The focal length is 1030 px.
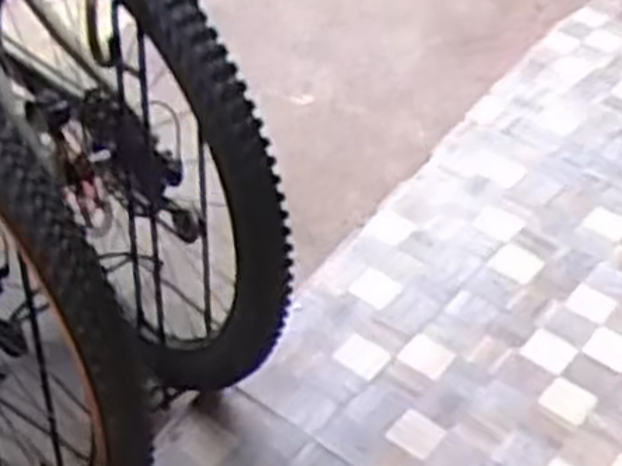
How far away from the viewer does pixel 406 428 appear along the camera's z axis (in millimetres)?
1462

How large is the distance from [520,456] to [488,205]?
533 mm

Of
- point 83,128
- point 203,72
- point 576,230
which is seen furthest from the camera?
point 576,230

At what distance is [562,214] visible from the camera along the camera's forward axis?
185.7cm

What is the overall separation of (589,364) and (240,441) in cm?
54.5

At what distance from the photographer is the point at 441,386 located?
152.5 cm

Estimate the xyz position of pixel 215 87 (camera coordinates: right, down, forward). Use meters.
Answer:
(-0.103, -0.156, 1.104)

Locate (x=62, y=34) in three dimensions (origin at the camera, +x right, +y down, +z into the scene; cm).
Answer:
(-36.0, -28.9, 148.3)

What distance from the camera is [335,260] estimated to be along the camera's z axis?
168.2 centimetres

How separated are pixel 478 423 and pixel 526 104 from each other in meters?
0.849

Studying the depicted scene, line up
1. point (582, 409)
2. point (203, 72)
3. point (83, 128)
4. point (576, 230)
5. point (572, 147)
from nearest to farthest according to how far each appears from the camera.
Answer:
1. point (203, 72)
2. point (83, 128)
3. point (582, 409)
4. point (576, 230)
5. point (572, 147)

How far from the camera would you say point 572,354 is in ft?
5.225

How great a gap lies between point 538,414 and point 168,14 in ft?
2.579

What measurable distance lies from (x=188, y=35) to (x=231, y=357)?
467 mm

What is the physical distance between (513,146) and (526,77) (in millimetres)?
200

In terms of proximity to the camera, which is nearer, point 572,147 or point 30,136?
point 30,136

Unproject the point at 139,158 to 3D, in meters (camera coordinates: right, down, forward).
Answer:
(-0.235, -0.102, 1.408)

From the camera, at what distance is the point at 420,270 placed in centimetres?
169.7

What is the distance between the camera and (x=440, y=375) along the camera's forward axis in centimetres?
154.5

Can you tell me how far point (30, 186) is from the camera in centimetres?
88.9

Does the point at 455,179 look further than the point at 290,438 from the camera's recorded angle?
Yes

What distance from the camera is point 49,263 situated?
2.993 ft
